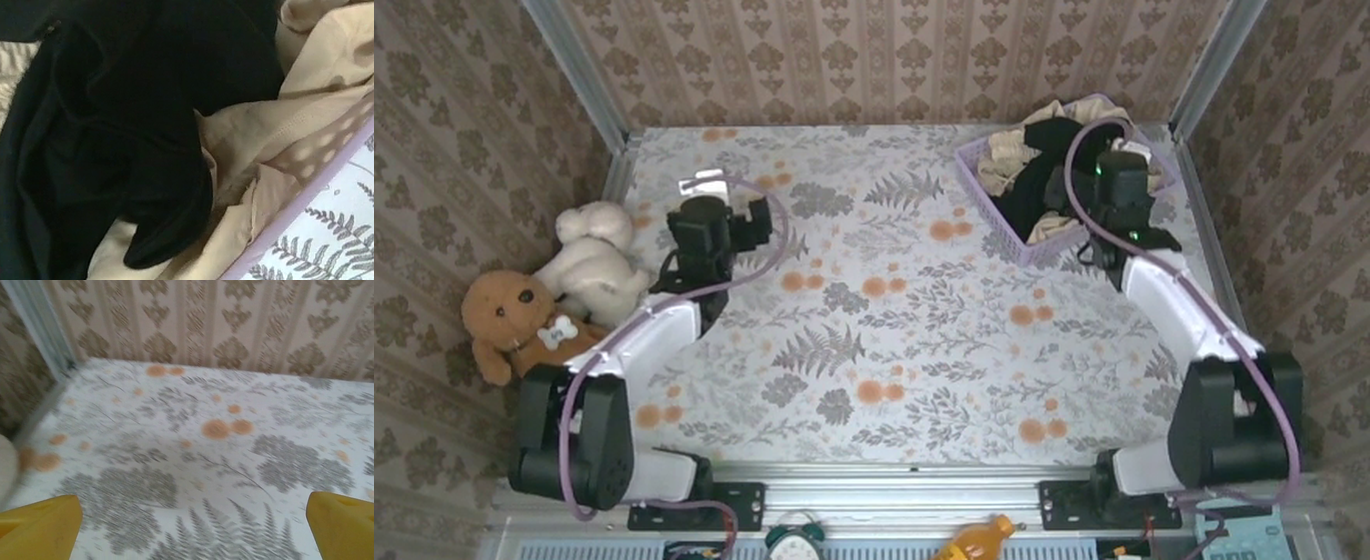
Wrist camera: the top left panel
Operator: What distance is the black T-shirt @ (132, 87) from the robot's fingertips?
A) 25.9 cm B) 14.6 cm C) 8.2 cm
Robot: C)
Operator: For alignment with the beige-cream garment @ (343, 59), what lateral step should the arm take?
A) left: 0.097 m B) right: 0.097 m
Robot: B)
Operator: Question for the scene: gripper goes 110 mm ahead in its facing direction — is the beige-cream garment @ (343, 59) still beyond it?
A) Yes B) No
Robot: A)
